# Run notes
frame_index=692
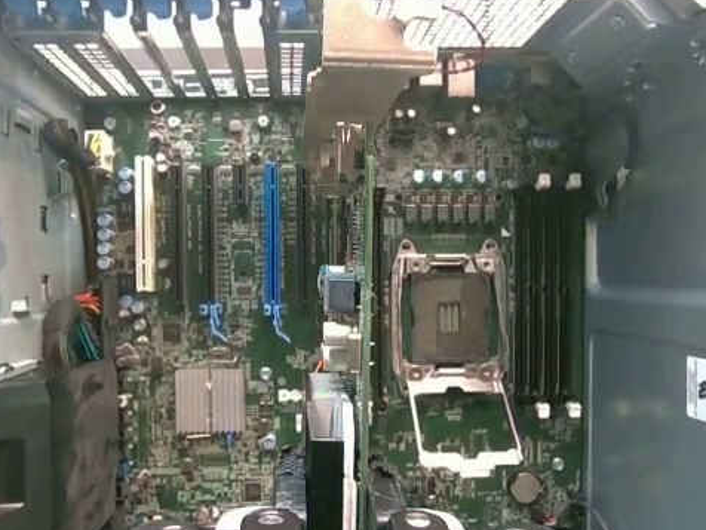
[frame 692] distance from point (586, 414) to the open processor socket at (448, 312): 11.4 cm
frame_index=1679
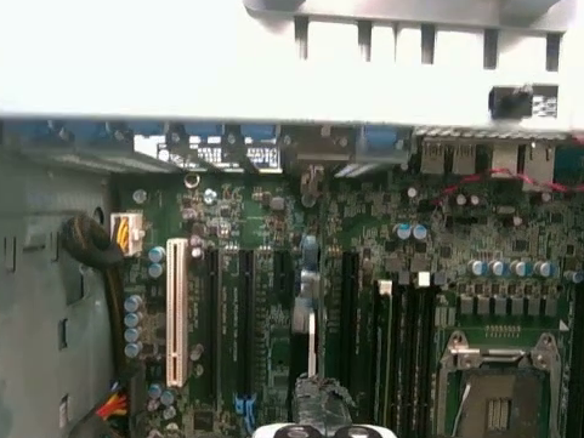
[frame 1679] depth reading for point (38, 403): 20.4 cm
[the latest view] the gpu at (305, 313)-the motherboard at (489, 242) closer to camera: the gpu
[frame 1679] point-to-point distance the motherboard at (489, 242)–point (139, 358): 22.4 cm
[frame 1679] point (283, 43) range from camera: 30.2 cm
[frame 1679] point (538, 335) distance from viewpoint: 28.8 cm
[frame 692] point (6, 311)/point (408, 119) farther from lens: point (408, 119)
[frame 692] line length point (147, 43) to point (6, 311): 14.9 cm
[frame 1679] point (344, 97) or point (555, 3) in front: point (344, 97)
